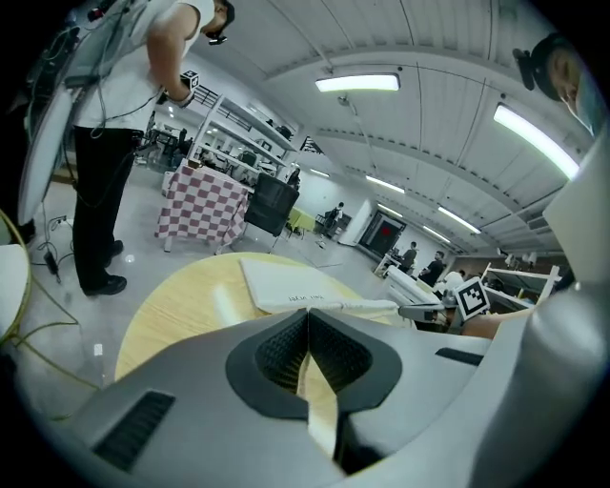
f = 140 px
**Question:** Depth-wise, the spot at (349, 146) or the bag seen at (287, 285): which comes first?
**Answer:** bag seen at (287, 285)

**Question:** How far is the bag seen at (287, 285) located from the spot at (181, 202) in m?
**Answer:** 1.19

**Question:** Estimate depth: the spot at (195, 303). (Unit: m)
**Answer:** 0.17

